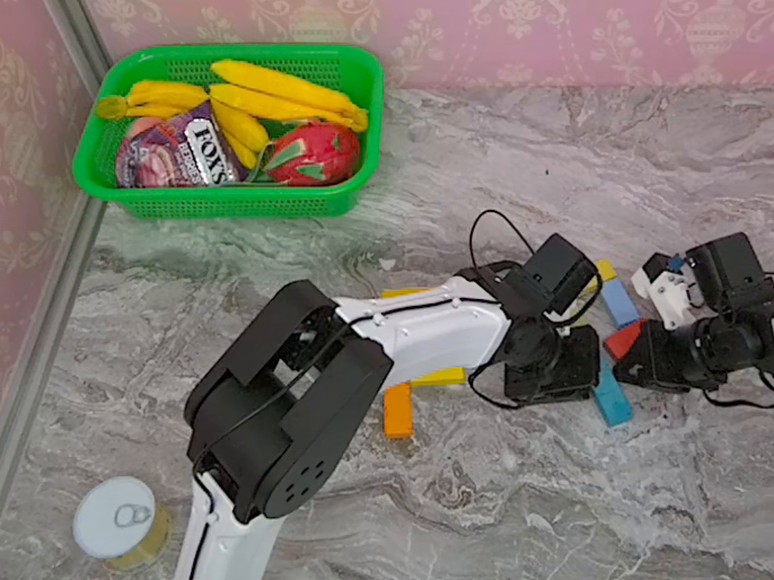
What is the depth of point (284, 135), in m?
1.09
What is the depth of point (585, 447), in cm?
90.2
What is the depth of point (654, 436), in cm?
91.3
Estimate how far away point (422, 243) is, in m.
1.07
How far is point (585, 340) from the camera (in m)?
0.86
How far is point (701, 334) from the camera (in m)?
0.84
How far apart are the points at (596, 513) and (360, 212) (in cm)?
47.6
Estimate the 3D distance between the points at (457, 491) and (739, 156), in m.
0.60
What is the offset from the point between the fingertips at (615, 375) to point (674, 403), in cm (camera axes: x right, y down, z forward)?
6.3, 2.8, -1.5
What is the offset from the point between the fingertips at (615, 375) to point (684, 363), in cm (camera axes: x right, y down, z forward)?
5.2, -3.6, -10.3
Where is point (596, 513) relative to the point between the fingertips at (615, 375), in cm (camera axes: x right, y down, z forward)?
-3.5, 12.2, -9.0
